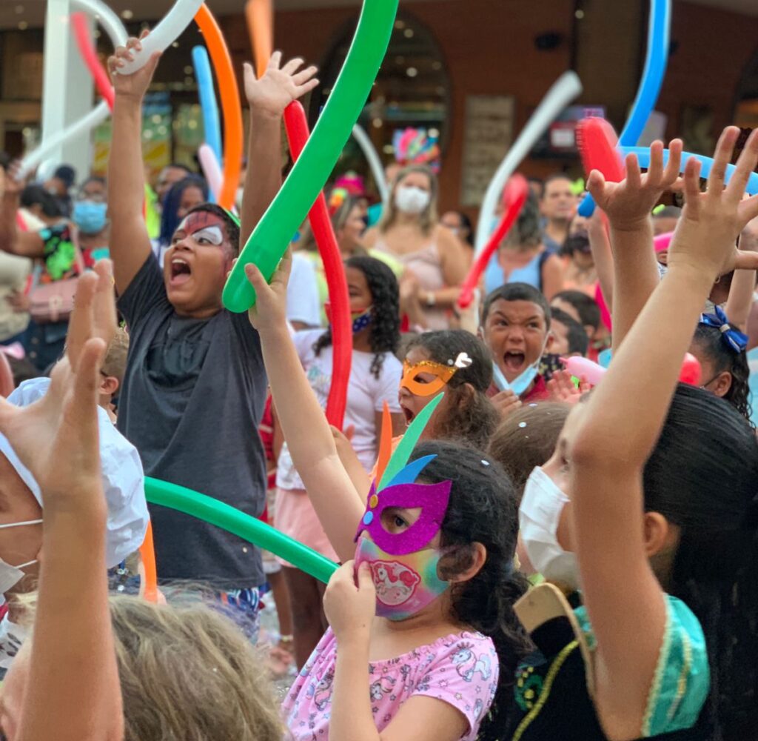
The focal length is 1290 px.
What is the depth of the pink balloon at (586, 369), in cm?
318.9
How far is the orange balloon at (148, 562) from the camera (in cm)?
286.7
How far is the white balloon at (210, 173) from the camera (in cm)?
643.0
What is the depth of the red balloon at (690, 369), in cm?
264.5
